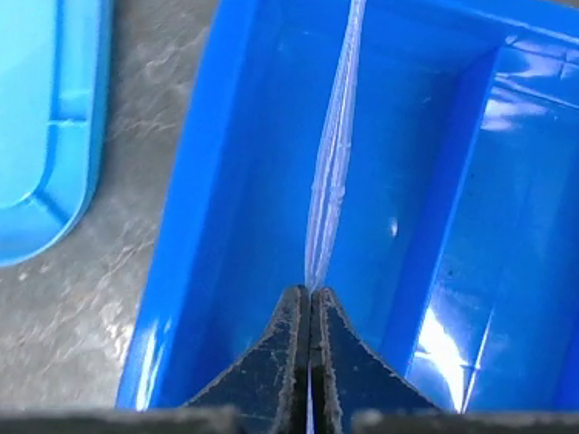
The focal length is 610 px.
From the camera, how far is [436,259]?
0.212 metres

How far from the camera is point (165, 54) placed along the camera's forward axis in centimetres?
27.0

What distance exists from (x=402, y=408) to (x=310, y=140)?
0.197m

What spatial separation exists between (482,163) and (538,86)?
0.129ft

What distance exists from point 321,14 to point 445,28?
1.99 inches

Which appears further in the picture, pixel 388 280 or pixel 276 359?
pixel 388 280

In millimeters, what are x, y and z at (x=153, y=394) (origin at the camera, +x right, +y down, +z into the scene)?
(-43, 56, 191)

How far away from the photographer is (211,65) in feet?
0.611

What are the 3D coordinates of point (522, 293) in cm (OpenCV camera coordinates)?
(10.5, 3.4, 26.5)

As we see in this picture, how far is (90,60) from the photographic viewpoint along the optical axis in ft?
0.844

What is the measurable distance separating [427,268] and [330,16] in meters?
0.101

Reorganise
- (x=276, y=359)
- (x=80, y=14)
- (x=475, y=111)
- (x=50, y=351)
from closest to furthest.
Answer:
(x=276, y=359) < (x=475, y=111) < (x=80, y=14) < (x=50, y=351)

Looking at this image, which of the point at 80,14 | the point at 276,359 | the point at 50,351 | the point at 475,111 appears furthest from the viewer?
the point at 50,351

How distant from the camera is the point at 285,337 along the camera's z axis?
10.9 centimetres

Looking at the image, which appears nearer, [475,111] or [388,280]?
[475,111]

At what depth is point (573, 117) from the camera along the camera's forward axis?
0.260 metres

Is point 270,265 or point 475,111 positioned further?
point 270,265

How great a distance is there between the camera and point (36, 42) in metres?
0.262

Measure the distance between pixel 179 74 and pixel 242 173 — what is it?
55mm

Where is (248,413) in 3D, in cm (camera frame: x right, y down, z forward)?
(-0.5, 2.5, 7.7)

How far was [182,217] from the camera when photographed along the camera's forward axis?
0.621 feet

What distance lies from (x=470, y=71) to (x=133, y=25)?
0.146 meters

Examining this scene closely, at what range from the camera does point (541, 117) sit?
26.1 centimetres
